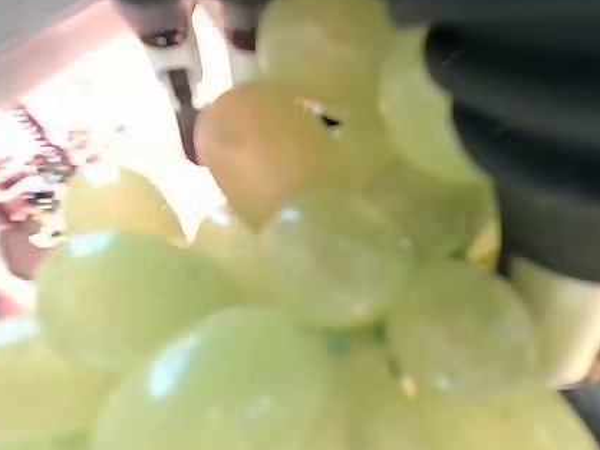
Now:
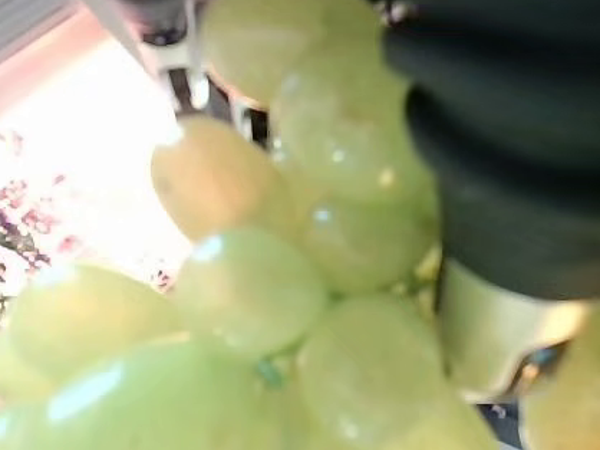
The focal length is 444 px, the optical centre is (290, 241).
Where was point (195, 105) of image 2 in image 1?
on the gripper
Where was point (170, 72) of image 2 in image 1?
on the gripper
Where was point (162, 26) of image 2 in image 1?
on the gripper
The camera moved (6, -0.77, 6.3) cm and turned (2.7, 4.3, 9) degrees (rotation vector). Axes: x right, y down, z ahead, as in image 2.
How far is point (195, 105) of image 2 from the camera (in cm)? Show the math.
Same point in image 1: it moves with the camera, so can't triangulate
Depth by eye ≈ 9.9 cm
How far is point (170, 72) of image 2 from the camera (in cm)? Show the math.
Same point in image 1: it moves with the camera, so can't triangulate
Depth by eye ≈ 10.0 cm
